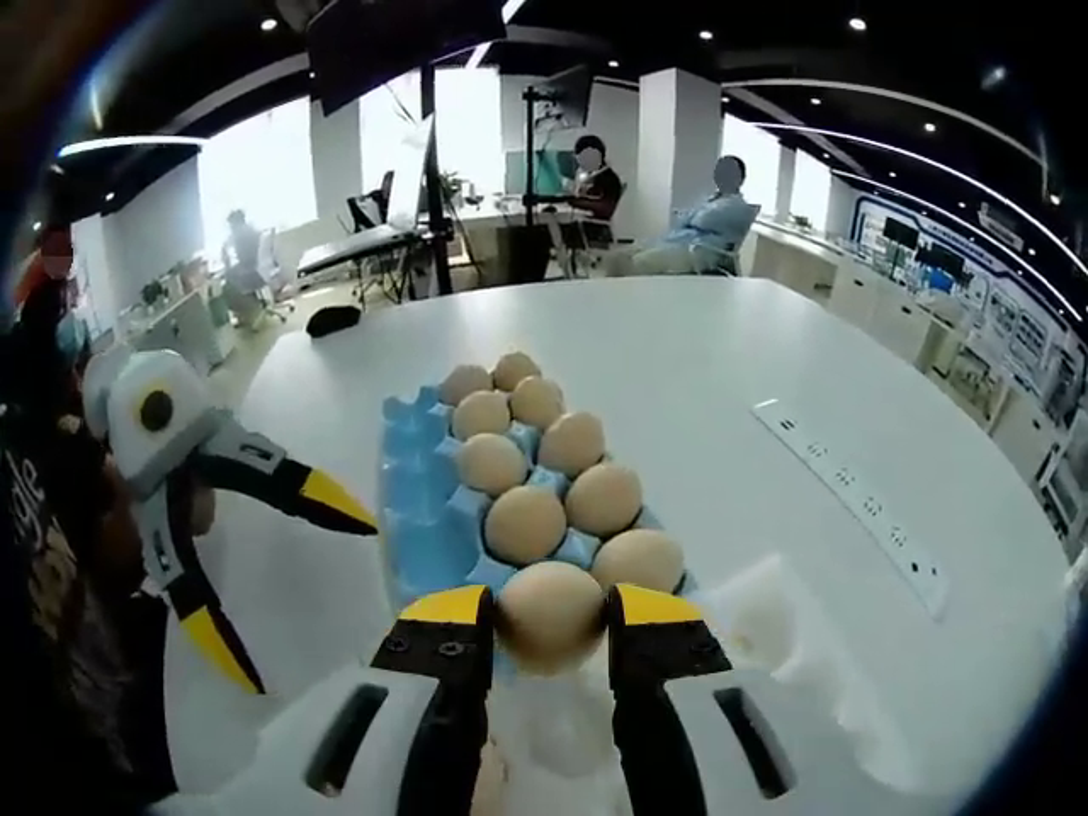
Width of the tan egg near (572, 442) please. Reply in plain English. It's about 3.9 centimetres across.
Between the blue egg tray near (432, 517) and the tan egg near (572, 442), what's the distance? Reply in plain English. I'd say 9.7 centimetres.
